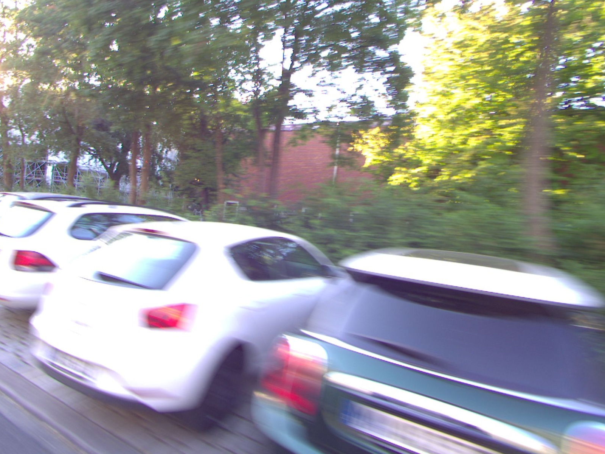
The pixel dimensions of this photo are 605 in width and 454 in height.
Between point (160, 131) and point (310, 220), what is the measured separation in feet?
17.1

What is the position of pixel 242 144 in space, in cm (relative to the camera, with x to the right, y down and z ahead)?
(-173, -224, 1056)

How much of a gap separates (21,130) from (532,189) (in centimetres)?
1994

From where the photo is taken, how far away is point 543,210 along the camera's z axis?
201 inches

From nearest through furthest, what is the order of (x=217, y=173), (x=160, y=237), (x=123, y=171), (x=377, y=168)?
1. (x=160, y=237)
2. (x=217, y=173)
3. (x=377, y=168)
4. (x=123, y=171)

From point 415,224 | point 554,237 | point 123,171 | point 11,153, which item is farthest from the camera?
point 123,171

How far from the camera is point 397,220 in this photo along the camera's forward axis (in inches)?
235

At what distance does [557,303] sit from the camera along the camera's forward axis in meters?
1.57

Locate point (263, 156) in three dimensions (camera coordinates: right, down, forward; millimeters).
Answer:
(-1015, -1732, 9565)

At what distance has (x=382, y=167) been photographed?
20.8m

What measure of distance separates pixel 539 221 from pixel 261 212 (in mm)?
5423

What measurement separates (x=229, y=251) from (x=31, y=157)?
16.1 meters

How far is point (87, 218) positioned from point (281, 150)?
647cm

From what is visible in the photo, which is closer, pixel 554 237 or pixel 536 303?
pixel 536 303

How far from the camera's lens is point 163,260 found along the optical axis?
2.69m

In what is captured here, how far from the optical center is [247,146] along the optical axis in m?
11.0

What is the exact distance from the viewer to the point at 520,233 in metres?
5.03

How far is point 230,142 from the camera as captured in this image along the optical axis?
1064 cm

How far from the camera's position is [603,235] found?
487cm

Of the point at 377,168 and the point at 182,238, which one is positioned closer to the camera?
the point at 182,238

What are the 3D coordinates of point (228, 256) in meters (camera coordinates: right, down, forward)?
(-0.57, 0.22, 2.83)

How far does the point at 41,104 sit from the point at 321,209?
11.6m

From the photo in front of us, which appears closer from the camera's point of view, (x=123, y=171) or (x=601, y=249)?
(x=601, y=249)
